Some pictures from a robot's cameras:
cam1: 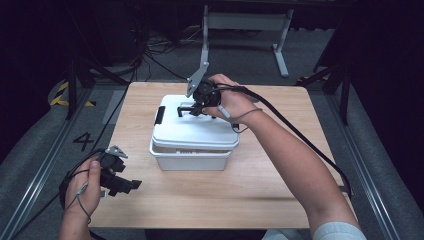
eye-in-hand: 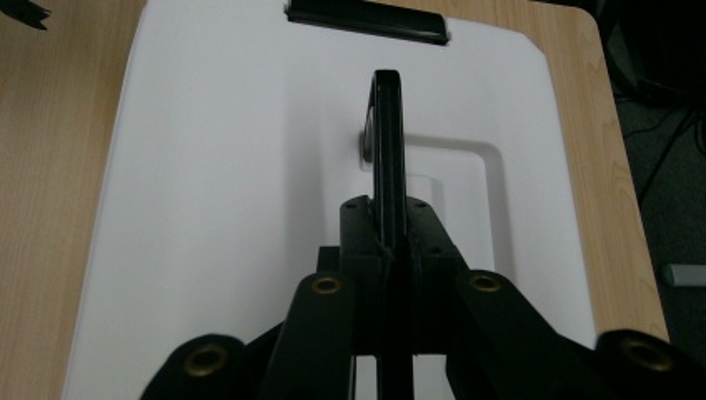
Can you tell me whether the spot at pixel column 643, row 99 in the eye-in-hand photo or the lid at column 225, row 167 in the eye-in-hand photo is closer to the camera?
The lid at column 225, row 167 in the eye-in-hand photo
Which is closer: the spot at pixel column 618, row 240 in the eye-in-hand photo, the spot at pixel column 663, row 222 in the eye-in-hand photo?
The spot at pixel column 618, row 240 in the eye-in-hand photo
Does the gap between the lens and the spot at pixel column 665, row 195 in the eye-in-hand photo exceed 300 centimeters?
No
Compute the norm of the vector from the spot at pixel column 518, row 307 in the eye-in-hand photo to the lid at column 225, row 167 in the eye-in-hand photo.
14.9 centimeters
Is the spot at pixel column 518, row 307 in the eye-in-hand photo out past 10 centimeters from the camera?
No
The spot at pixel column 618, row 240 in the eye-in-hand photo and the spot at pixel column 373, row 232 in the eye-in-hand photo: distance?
37.3 centimeters
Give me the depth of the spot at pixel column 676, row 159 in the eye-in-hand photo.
122.7 centimeters
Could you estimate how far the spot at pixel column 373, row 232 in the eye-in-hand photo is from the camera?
9.0 centimeters
